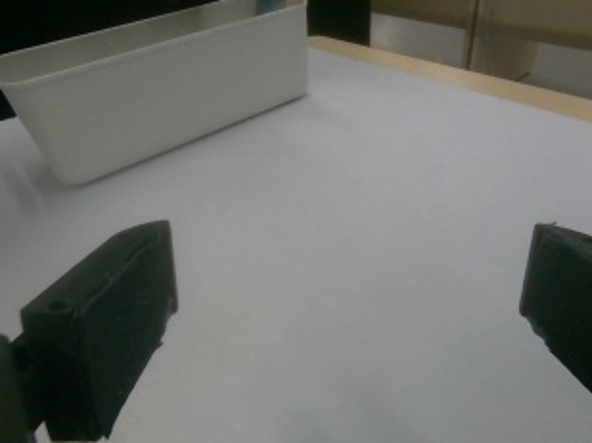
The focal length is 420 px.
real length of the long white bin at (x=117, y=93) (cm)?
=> ~25.5 centimetres.
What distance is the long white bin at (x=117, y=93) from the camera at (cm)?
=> ~33.1 centimetres.
